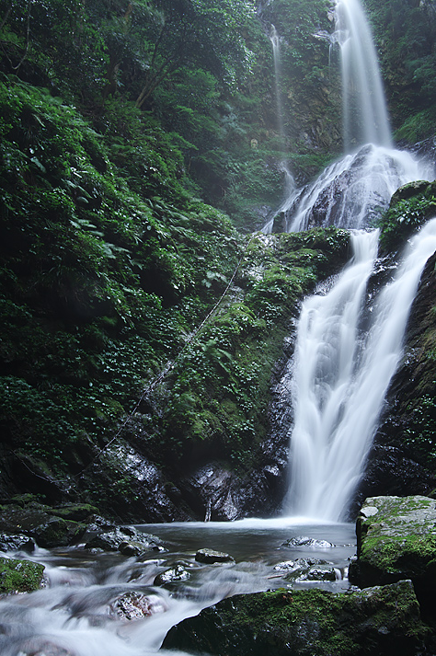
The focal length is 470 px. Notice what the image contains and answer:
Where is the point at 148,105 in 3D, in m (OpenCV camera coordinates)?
(-2.35, -7.57, 16.30)

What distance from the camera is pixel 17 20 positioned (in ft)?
36.6

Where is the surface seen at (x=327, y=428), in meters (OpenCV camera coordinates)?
(2.20, 2.02, 9.33)

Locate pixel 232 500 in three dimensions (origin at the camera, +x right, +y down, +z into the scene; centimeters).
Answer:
(26, 307, 828)

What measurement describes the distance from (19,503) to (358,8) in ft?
99.6

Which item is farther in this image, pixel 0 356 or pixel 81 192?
pixel 81 192

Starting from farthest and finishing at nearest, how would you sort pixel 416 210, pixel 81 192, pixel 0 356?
pixel 416 210, pixel 81 192, pixel 0 356

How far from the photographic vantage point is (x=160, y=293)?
34.6 feet

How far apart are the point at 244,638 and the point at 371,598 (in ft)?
3.08

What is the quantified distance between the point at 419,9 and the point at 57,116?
20934 mm

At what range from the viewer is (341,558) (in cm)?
512

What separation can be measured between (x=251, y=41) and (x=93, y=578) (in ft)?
83.0

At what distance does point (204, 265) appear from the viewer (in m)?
11.9

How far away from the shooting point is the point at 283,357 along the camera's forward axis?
1078 cm

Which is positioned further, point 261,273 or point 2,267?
point 261,273

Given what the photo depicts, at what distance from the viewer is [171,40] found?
578 inches

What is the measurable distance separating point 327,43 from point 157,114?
554 inches

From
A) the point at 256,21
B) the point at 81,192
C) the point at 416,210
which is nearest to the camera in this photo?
the point at 81,192

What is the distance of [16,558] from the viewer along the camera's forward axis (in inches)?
206

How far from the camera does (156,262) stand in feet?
34.1

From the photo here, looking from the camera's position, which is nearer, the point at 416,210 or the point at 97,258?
the point at 97,258

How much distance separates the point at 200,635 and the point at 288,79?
84.5 feet

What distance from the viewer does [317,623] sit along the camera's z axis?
10.3ft
